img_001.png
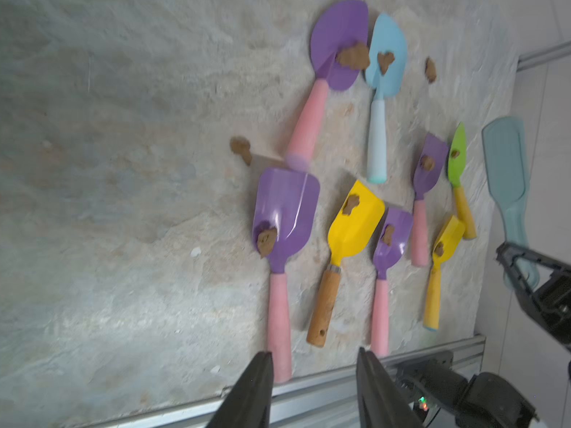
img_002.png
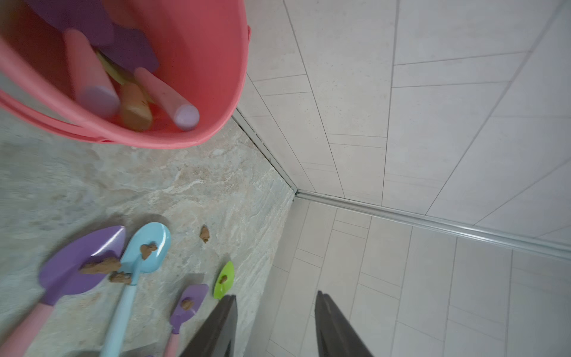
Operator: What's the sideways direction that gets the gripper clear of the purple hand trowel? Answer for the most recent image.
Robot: right
